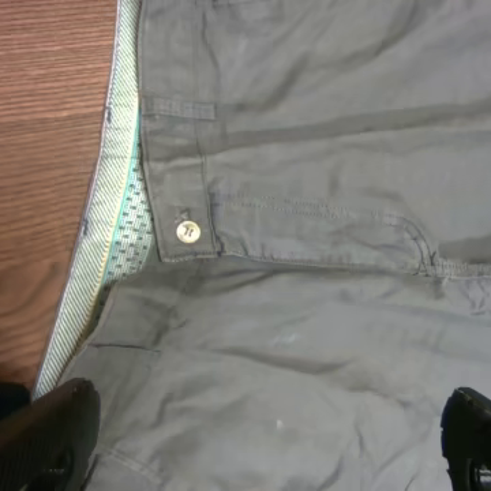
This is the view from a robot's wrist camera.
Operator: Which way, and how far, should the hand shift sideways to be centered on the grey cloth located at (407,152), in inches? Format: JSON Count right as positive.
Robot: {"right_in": 4.2}
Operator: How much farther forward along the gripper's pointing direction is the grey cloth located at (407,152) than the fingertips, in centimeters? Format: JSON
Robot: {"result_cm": 28.0}
